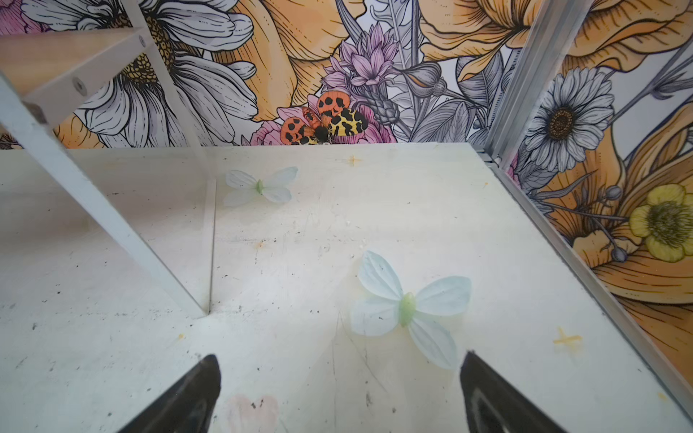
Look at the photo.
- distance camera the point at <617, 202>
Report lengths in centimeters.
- 26.9 centimeters
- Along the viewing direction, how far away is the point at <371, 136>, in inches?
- 17.2 inches
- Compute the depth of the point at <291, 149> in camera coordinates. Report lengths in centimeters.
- 40.6 centimeters
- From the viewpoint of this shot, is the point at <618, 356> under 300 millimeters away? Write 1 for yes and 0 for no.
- 1
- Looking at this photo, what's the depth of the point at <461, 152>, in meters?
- 0.392 meters
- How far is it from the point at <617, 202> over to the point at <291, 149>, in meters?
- 0.423 meters
